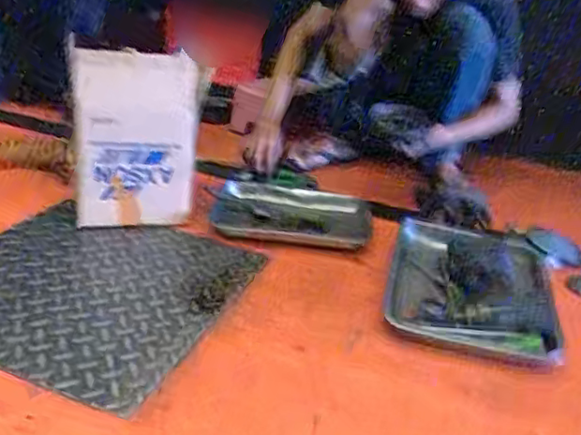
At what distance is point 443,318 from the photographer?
1.062m

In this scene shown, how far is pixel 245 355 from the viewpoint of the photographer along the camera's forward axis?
0.995m

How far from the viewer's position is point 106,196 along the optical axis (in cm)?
126.4

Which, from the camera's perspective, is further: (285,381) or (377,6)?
(377,6)

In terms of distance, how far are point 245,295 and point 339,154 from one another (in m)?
0.735

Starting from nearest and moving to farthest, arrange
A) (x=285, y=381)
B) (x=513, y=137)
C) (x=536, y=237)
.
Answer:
(x=285, y=381)
(x=536, y=237)
(x=513, y=137)

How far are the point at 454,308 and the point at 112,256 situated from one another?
0.656 meters

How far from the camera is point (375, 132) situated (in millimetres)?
1654

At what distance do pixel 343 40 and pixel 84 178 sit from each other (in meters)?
0.738

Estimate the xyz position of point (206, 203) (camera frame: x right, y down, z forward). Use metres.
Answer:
(-0.191, -0.031, 1.405)

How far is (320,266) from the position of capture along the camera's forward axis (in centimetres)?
126.1

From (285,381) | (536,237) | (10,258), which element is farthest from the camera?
(536,237)

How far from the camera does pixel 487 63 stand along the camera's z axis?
55.73 inches

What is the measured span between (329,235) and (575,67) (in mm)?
645

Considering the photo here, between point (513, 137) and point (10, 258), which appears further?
point (513, 137)

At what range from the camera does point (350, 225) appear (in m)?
1.422

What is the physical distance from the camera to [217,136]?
78.55 inches

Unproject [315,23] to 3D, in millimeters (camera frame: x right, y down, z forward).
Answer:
(68, -528, 1685)

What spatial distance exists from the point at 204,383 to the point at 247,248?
428 mm

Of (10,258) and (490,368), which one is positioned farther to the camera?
(10,258)

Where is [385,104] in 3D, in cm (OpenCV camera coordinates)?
(24.2, -28.7, 156.9)

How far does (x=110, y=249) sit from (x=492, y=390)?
0.758m

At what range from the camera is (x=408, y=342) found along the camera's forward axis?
3.408 feet
